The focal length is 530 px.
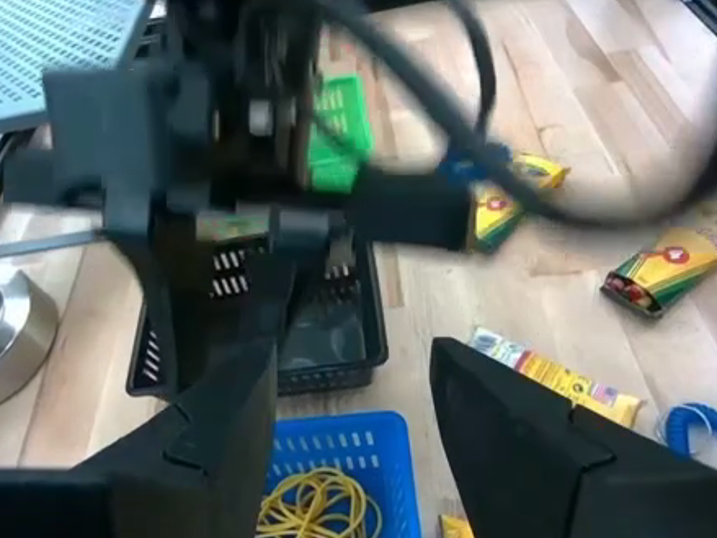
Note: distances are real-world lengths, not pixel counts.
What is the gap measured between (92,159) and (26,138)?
20.98 inches

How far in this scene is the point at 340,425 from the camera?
26.9 cm

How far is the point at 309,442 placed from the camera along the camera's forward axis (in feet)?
0.913

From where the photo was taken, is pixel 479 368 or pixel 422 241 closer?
pixel 479 368

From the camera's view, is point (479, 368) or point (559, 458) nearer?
point (559, 458)

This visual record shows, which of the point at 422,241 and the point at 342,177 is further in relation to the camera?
the point at 342,177

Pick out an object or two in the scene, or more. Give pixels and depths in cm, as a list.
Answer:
- black tray [329, 329]: 36.9 cm

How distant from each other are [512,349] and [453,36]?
401mm

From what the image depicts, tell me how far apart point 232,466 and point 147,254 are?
0.468ft

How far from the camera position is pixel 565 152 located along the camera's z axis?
1.472ft

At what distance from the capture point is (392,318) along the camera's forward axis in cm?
37.0

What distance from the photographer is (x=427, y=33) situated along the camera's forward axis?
600 millimetres

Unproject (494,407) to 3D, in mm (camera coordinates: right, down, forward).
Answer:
(20, 20, 80)

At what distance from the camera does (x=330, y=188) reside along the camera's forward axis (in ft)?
0.652

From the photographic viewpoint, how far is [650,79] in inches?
19.40

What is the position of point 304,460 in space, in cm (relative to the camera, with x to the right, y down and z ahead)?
(-3.0, 10.5, 28.9)

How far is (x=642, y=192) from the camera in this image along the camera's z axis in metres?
0.407

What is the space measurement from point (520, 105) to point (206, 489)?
0.499 metres
